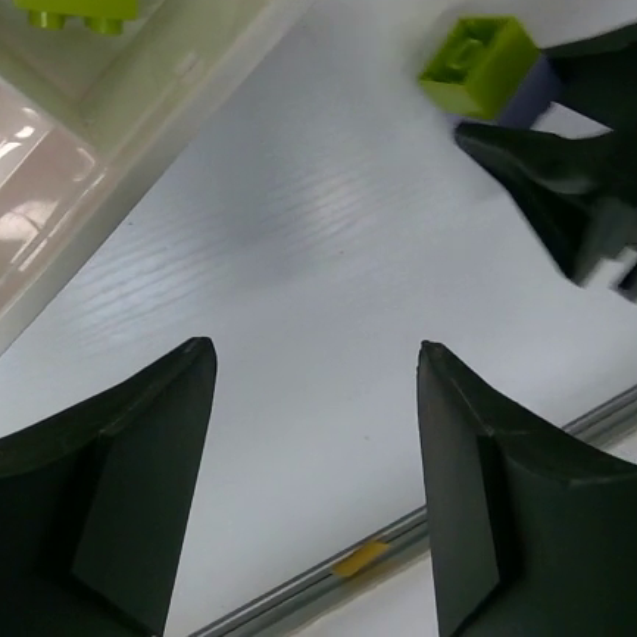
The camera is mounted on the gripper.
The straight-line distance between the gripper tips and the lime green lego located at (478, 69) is 12.2 centimetres.
